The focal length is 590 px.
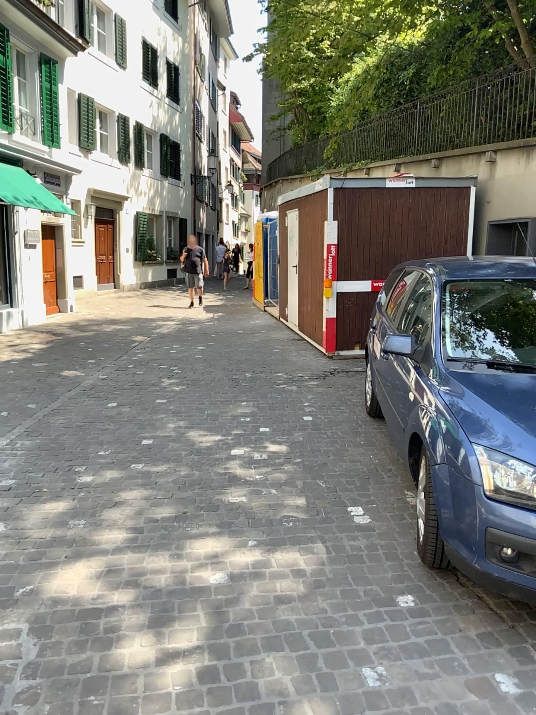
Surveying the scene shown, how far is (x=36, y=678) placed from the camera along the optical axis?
216 centimetres

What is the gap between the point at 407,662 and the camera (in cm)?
225

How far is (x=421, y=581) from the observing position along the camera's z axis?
2.77 m

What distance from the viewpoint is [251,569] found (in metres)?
2.87

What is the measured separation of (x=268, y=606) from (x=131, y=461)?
212 centimetres

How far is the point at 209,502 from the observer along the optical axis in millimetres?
3658

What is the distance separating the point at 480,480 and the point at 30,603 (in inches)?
78.7

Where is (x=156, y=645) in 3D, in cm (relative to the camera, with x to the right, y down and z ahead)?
(-44, 114, 233)

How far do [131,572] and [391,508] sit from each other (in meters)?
1.56

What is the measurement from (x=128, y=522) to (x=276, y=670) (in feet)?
4.81

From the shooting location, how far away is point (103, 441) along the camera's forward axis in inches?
191

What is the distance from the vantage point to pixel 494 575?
2.35 meters

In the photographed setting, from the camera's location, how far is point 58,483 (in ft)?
13.1

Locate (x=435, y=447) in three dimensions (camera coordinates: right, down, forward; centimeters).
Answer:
(71, 39, 255)

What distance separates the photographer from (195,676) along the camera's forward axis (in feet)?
7.12

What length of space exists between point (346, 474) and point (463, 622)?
167cm

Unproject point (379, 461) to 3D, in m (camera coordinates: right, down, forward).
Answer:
(0.81, 0.77, 4.36)
